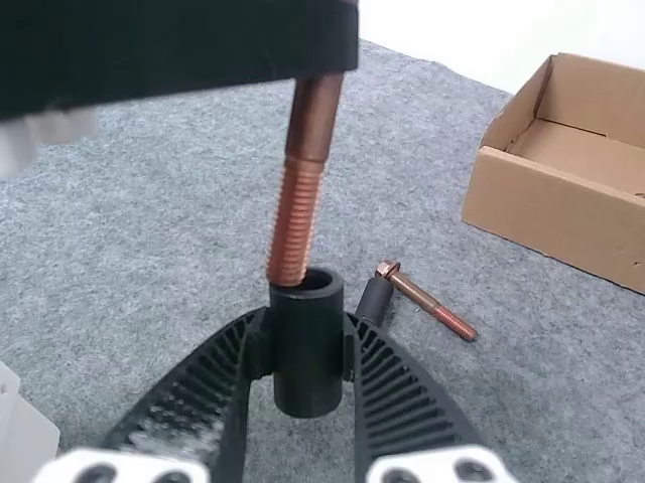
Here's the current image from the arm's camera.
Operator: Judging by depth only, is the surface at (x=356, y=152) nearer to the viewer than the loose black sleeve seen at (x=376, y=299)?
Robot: Nope.
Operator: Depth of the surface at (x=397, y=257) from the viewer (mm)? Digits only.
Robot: 330
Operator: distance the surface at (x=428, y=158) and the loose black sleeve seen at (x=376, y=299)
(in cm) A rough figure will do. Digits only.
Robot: 18
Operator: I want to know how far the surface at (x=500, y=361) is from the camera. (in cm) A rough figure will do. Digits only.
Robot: 27
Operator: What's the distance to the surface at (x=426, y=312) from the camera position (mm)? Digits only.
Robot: 296
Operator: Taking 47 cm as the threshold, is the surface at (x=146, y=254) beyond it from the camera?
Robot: Nope.
